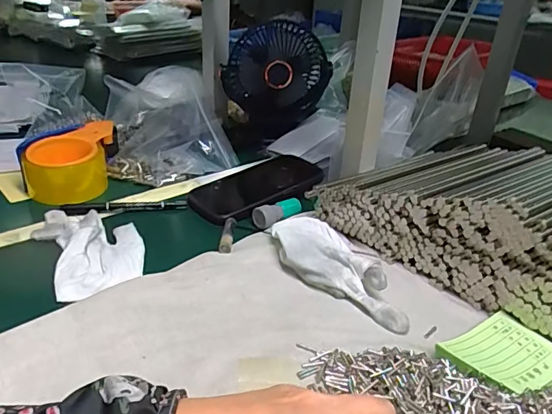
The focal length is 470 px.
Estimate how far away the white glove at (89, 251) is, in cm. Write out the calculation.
Endpoints: (33, 237), (142, 237)
Real span ≈ 10.9 cm
Span in pixels = 142 - 33 = 109 px
Distance = focal length · real span / span in pixels = 470 · 10.9 / 109 = 47.0 cm
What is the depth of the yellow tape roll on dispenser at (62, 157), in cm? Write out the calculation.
Endpoints: (22, 151), (117, 151)
Real span ≈ 12.3 cm
Span in pixels = 117 - 22 = 95 px
Distance = focal length · real span / span in pixels = 470 · 12.3 / 95 = 60.9 cm
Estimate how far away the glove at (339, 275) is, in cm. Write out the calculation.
Endpoints: (271, 226), (410, 326)
Real span ≈ 16.3 cm
Span in pixels = √((410 - 271)² + (326 - 226)²) = 171 px
Distance = focal length · real span / span in pixels = 470 · 16.3 / 171 = 44.8 cm
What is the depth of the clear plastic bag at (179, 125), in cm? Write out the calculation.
Endpoints: (108, 161), (238, 160)
Real span ≈ 19.1 cm
Span in pixels = √((238 - 108)² + (161 - 160)²) = 130 px
Distance = focal length · real span / span in pixels = 470 · 19.1 / 130 = 69.1 cm
